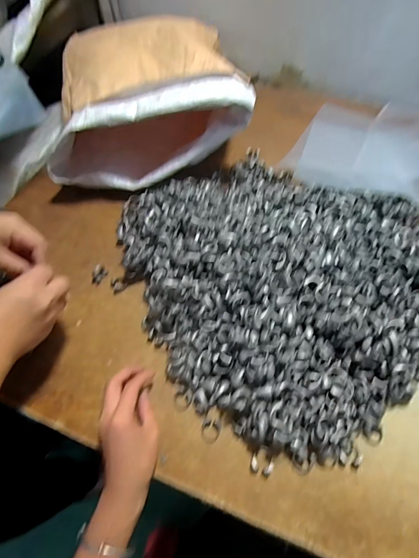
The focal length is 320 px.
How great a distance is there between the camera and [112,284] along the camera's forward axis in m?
0.475

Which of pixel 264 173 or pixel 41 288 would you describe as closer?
pixel 41 288

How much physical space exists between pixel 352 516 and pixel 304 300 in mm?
234

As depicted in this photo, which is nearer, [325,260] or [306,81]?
[325,260]

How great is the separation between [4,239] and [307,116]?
0.594 meters

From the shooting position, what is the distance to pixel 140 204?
20.87 inches

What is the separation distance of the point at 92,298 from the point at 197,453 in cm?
25.3

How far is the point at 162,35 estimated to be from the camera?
0.545 metres

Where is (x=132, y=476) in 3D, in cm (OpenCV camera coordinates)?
(-7.8, 20.2, 32.8)

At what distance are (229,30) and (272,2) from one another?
97 mm

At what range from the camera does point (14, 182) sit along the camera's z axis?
2.101 ft

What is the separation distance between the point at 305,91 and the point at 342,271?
51.3 centimetres

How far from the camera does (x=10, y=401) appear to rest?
41.2 cm

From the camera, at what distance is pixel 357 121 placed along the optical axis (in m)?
0.616

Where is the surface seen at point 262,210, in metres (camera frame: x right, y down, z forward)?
(0.079, -0.100, 0.475)

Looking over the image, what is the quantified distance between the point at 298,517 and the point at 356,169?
52.4cm

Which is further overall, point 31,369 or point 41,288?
point 31,369

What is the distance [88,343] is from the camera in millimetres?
440

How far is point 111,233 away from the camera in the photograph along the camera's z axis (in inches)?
20.86

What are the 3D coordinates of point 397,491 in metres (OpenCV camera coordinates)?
(0.205, 0.233, 0.352)

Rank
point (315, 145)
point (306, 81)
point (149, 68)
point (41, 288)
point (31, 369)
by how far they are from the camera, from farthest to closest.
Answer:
point (306, 81)
point (315, 145)
point (149, 68)
point (31, 369)
point (41, 288)

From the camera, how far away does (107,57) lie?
0.533 meters

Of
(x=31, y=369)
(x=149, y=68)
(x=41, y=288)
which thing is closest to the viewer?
(x=41, y=288)
